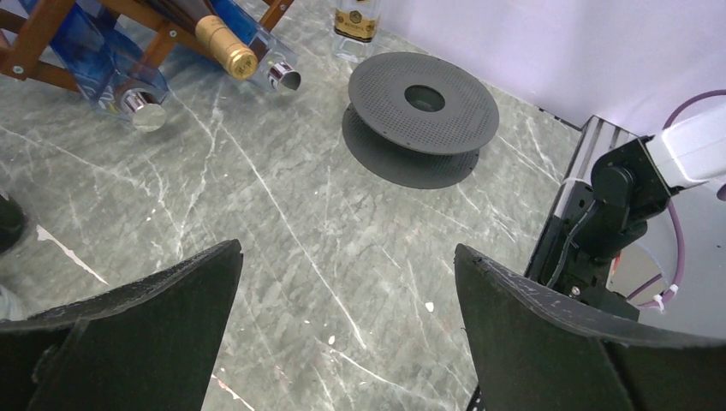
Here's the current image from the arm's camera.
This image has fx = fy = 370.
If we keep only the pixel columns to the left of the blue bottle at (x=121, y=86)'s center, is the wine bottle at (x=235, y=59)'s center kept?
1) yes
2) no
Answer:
2
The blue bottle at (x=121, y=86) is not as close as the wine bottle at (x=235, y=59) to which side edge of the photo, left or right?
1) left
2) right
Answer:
2
